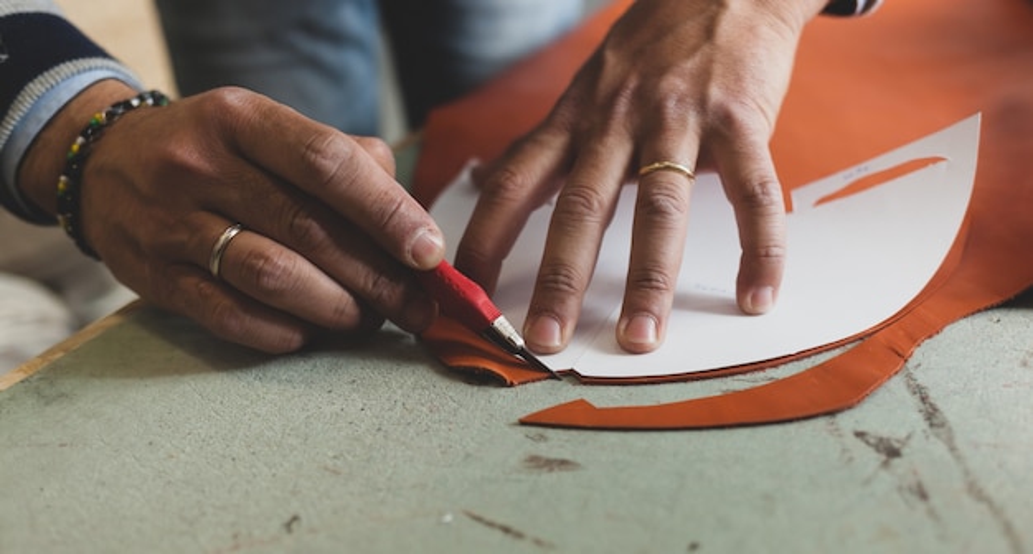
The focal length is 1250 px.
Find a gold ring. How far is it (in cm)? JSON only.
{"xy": [667, 169], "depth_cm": 49.1}
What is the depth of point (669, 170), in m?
0.491
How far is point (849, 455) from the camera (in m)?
0.407
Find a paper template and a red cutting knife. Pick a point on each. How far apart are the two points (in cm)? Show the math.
Paper template: pixel (822, 269), depth ≈ 49.4 cm
Red cutting knife: pixel (476, 310), depth ≈ 46.0 cm
Offset across the image ≈ 13.6 cm
Depth offset = 49.4 - 46.0 = 3.4 cm
Distance = √(offset across the image² + depth offset²) = √(13.6² + 3.4²) = 14.0 cm
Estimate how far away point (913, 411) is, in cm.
42.3
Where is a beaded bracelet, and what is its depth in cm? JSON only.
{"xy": [80, 164], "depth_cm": 50.8}
